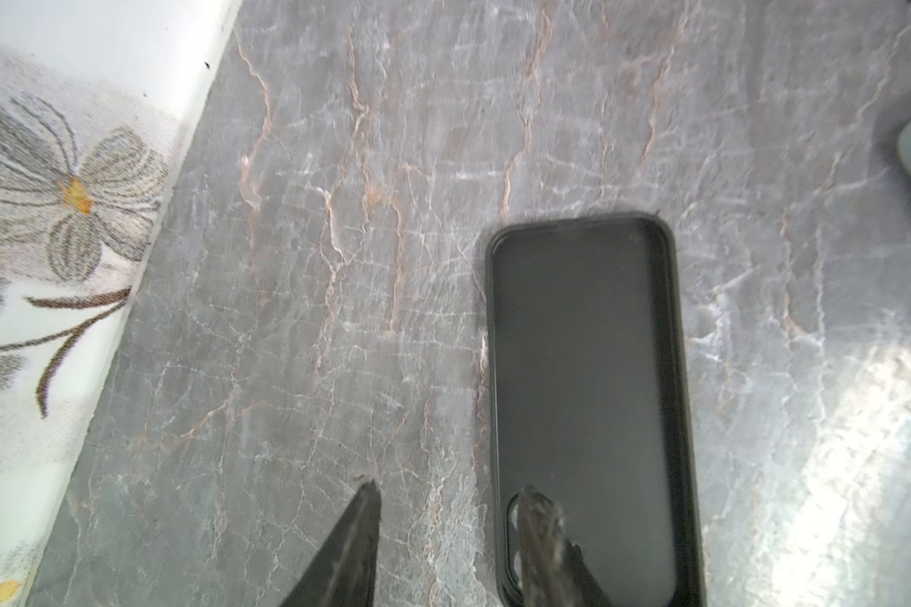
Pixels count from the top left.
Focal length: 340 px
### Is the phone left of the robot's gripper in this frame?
no

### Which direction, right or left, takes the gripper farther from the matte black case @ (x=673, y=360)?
left

